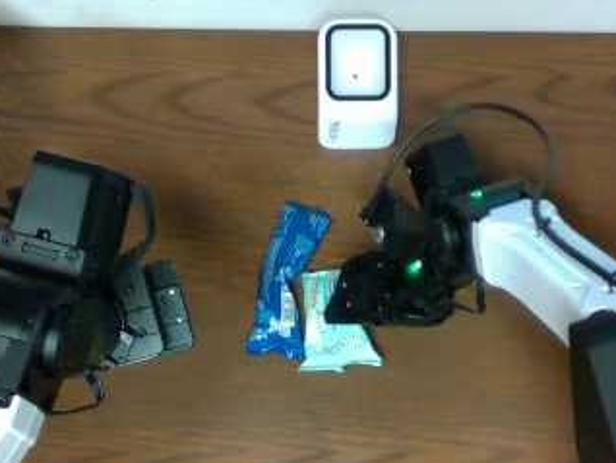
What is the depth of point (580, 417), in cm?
56.2
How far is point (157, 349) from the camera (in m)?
0.612
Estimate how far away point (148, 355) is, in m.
0.612
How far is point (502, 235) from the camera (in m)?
0.663
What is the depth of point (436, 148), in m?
0.781
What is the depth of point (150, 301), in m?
0.611
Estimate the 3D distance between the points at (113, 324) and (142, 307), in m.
0.041
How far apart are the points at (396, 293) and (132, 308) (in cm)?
31.8
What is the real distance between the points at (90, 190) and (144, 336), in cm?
14.4
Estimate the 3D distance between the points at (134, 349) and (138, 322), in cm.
1.9
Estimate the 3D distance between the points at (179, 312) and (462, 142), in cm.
31.6
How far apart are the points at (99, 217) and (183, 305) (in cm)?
13.4
